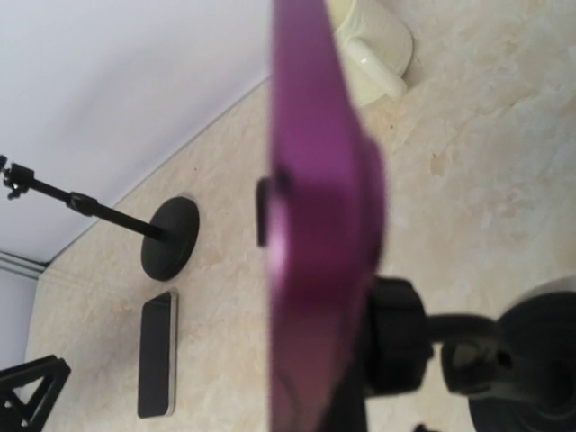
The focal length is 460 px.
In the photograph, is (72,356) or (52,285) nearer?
(72,356)

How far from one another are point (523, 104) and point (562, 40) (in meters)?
0.062

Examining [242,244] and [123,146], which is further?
[123,146]

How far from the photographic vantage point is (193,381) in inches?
18.24

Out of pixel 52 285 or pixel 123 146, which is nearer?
pixel 123 146

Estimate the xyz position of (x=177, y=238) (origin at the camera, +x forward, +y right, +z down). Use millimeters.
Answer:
(554, -130, 26)

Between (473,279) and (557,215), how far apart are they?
7.0 centimetres

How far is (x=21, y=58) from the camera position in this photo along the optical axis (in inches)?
21.05

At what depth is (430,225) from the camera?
13.23 inches

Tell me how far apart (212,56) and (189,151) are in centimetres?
14.5

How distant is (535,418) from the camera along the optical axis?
0.225 metres

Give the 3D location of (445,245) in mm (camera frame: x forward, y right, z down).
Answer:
(321, 117, 21)

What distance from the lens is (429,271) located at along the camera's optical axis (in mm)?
323

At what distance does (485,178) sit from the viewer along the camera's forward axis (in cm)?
31.5

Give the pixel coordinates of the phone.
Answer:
[316,226]

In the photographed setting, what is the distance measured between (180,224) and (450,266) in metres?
0.350

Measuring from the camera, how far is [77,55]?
0.542 meters

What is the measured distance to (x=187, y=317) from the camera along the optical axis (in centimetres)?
51.1
